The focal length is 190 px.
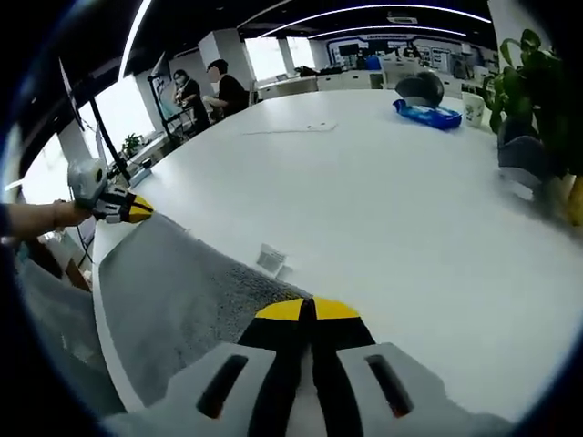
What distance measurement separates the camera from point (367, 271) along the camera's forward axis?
0.457 feet

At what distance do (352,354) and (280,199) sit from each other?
197 millimetres

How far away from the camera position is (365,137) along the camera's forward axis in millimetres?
318

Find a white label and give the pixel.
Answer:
(271, 259)

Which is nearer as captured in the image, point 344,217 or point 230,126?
point 344,217

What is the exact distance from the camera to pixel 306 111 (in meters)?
0.554

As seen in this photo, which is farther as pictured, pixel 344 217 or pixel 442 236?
pixel 344 217

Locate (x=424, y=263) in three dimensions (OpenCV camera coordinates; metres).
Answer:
(0.099, 0.041, 0.129)

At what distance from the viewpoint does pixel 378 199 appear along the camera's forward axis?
7.68 inches

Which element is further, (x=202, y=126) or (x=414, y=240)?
(x=202, y=126)

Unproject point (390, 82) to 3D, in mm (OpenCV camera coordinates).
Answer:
(1173, -1737, 1930)

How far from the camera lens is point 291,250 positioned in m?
0.172

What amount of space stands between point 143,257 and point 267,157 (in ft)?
0.874

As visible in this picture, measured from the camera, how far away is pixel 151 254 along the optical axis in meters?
0.190

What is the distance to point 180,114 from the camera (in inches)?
60.36

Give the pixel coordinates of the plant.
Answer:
[533,100]

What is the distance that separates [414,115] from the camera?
34.0 centimetres

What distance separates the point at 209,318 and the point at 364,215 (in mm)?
168

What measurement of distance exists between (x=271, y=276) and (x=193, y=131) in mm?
2525
